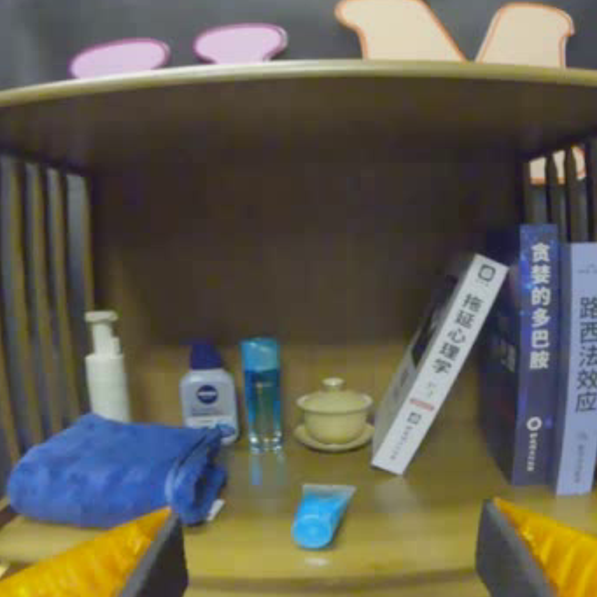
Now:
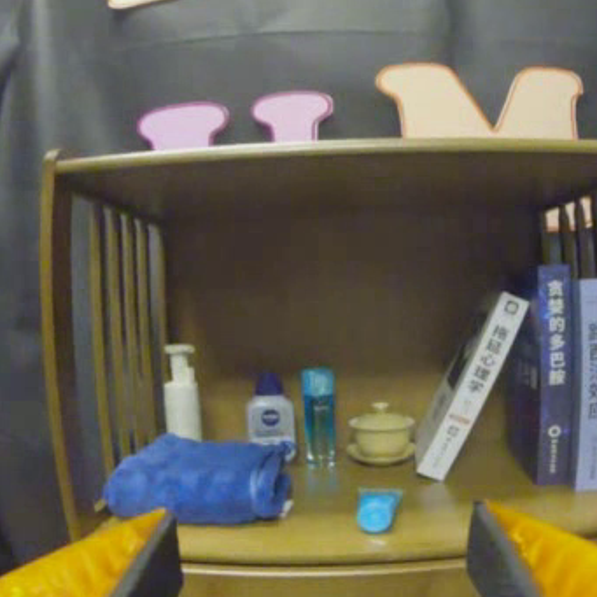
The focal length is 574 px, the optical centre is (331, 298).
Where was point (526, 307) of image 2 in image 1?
[504, 273]
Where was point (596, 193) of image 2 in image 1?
[591, 141]
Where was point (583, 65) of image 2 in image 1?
[574, 4]
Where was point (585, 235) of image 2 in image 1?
[577, 190]
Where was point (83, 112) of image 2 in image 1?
[15, 57]
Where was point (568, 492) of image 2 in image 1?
[548, 495]
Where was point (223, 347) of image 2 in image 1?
[155, 314]
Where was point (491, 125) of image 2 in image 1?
[467, 57]
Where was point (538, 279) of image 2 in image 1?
[520, 240]
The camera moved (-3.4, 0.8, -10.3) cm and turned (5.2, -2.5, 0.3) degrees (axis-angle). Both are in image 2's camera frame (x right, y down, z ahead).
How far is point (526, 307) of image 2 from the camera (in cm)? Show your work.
Same point in image 1: (504, 273)
Lens distortion: too large to triangulate
Depth by eye ≈ 60.1 cm
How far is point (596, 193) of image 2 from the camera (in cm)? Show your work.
Same point in image 1: (591, 141)
Lens distortion: too large to triangulate
Depth by eye ≈ 59.5 cm
